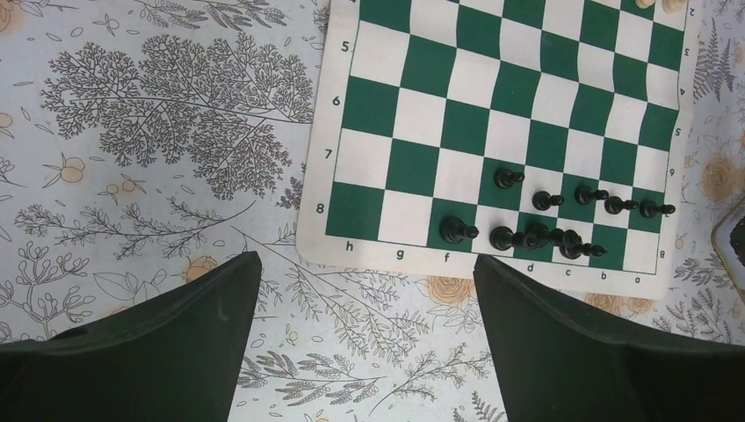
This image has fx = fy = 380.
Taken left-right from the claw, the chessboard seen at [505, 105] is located 104 millimetres right.
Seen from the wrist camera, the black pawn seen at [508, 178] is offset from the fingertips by 103 millimetres right.
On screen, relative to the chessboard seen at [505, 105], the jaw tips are lower.
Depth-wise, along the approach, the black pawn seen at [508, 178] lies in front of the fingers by 123 millimetres.
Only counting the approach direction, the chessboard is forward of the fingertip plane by 172 millimetres.
